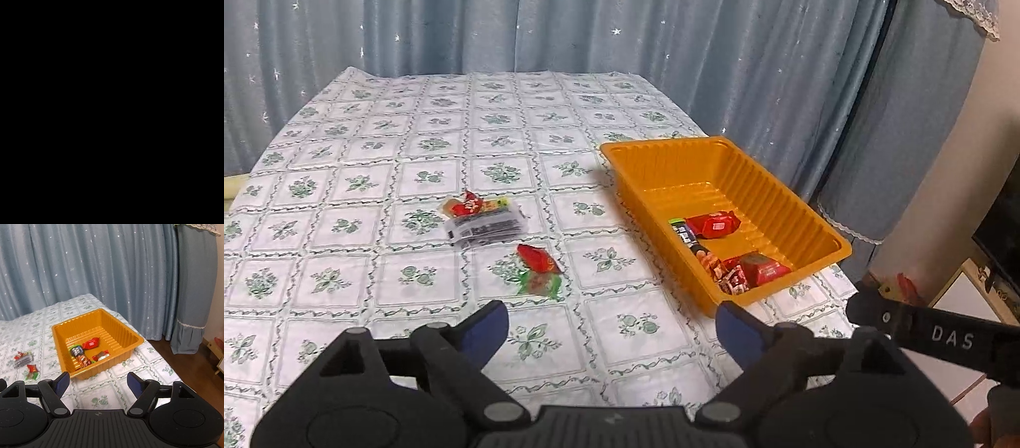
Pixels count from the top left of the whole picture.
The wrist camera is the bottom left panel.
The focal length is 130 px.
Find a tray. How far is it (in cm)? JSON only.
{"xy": [116, 334], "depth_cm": 43.3}
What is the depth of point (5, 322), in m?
0.81
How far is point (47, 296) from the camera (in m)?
0.87
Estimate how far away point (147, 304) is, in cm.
127.0
